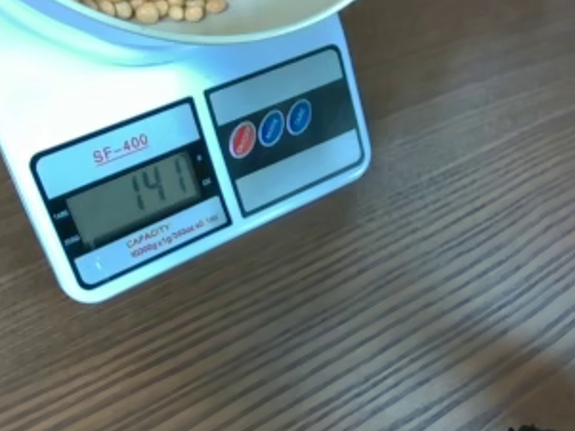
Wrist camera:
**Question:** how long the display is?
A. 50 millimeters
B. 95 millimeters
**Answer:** A

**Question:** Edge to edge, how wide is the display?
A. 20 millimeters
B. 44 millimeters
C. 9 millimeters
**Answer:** A

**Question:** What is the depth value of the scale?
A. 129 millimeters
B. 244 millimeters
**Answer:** B

